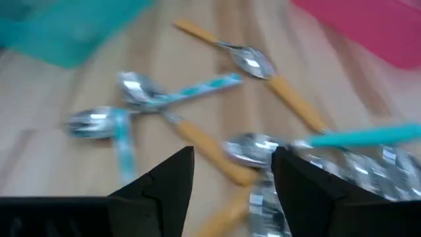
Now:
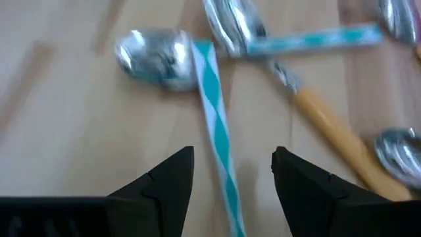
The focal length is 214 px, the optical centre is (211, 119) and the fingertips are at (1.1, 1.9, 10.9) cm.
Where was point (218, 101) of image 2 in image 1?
[130, 141]
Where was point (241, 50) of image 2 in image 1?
[143, 107]
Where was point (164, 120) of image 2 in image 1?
[96, 159]
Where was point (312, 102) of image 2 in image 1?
[188, 130]
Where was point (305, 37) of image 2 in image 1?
[185, 90]
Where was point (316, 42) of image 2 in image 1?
[192, 92]
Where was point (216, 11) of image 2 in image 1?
[127, 87]
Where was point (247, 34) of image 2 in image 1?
[146, 97]
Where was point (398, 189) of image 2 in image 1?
[243, 170]
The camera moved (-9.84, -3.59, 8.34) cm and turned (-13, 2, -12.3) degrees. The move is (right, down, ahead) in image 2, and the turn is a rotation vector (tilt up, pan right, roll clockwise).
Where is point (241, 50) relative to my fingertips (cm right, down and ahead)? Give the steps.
Same point in image 1: (143, 107)
Lens distortion: small
With the camera's turn undone = (143, 107) rotated by (13, -2, 12.3) degrees = (141, 40)
Disparity in x = 141 - 241 = -100 px
Pixels from centre = 141 - 211 = -70 px
Depth = (focal length × move right - pixels from centre × move ahead) / disparity = (214 × (-9.84) - (-70) × 8.34) / (-100) = (-2105.76 - (-583.8)) / (-100) = -1521.96 / (-100) = 15.2 cm
Right of the camera = (x - centre x) × depth / focal length = (241 - 211) × 15.2 / 214 = 2.1 cm
Down from the camera = (y - centre y) × depth / focal length = (50 - 119) × 15.2 / 214 = -4.9 cm
From the fingertips = (right, down, depth) - fingertips = (2.1, -4.9, 15.2) - (1.1, 1.9, 10.9) = (1.0, -6.8, 4.3) cm
If I closed now, would that point be between the fingertips? no
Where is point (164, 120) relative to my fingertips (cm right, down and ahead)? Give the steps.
Same point in image 1: (96, 159)
Lens distortion: small
With the camera's turn undone = (96, 159) rotated by (13, -2, 12.3) degrees = (86, 84)
Disparity in x = 86 - 164 = -78 px
Pixels from centre = 86 - 211 = -125 px
Depth = (focal length × move right - pixels from centre × move ahead) / disparity = (214 × (-9.84) - (-125) × 8.34) / (-78) = (-2105.76 - (-1042.5)) / (-78) = -1063.26 / (-78) = 13.6 cm
Right of the camera = (x - centre x) × depth / focal length = (164 - 211) × 13.6 / 214 = -3.0 cm
Down from the camera = (y - centre y) × depth / focal length = (120 - 119) × 13.6 / 214 = 0.1 cm
From the fingertips = (right, down, depth) - fingertips = (-3.0, 0.1, 13.6) - (1.1, 1.9, 10.9) = (-4.1, -1.8, 2.7) cm
If I closed now, would that point be between the fingertips? no
